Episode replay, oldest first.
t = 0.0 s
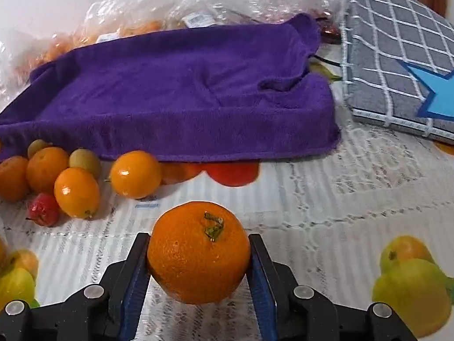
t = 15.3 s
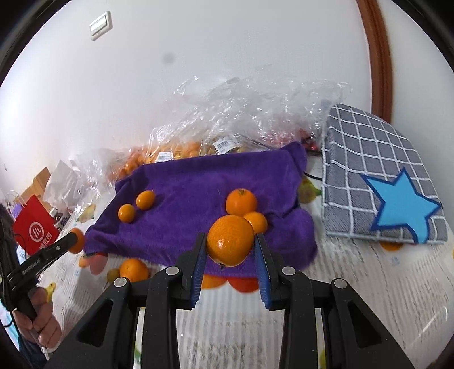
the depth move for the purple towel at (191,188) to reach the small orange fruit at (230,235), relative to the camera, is closer
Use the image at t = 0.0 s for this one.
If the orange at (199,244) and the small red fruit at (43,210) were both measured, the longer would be the orange.
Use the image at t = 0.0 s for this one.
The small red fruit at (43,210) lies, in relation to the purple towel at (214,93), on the left side of it in the image.
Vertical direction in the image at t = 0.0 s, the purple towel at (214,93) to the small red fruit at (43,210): down.
